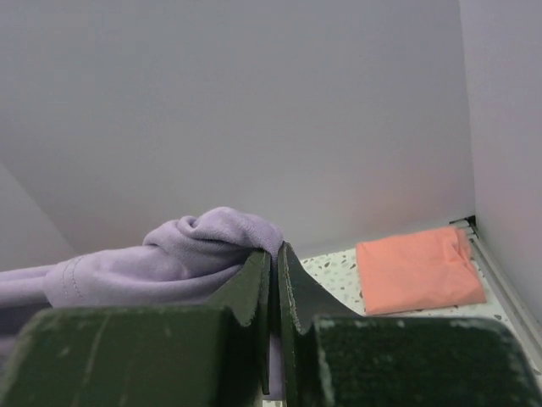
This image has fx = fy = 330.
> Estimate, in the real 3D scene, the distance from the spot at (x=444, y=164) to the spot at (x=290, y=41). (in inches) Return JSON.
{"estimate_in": 17.9}
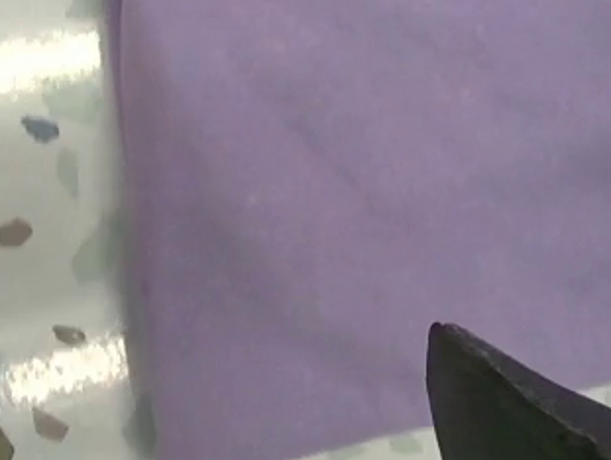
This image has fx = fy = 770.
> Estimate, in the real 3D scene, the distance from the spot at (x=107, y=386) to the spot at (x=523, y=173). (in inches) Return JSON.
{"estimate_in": 6.3}
